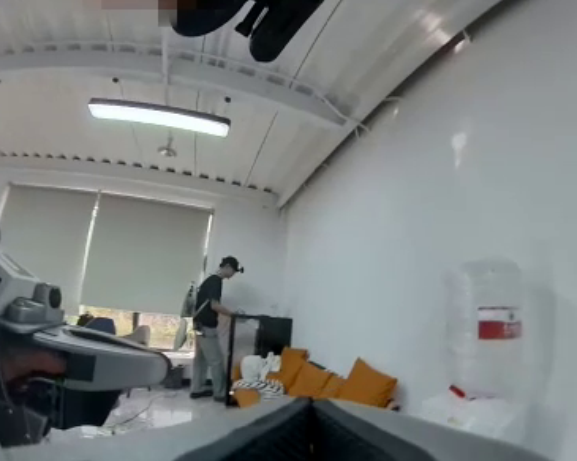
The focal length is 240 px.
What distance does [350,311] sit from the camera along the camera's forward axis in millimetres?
1682

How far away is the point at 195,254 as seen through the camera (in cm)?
339.9

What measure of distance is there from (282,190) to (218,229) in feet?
3.600

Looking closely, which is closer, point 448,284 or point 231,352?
point 448,284

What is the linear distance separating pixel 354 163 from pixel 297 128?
2.379 feet

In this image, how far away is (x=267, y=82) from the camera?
188.9cm

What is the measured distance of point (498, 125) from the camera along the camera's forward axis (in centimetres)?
87.7

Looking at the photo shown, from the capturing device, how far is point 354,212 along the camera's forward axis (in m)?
1.928

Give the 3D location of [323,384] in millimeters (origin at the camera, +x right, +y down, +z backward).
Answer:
(242, 1102, -1470)

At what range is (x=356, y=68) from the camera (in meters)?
1.687

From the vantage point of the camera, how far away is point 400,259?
132.9 centimetres

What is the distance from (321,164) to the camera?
111.60 inches

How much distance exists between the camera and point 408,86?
157.8cm

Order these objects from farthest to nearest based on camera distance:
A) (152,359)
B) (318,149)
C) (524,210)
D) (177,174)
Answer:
(177,174) > (318,149) > (524,210) > (152,359)

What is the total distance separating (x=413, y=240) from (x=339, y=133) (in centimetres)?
131.0

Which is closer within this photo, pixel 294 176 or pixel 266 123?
pixel 266 123

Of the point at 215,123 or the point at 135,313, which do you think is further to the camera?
the point at 135,313

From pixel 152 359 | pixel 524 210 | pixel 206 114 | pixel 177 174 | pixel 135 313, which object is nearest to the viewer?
pixel 152 359

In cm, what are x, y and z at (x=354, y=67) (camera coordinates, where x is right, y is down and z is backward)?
(47.5, -127.0, -167.5)

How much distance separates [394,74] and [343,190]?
1.035 metres

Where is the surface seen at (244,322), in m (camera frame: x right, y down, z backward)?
(-0.567, 1.132, -2.793)

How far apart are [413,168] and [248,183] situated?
8.472 ft

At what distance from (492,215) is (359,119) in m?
1.412
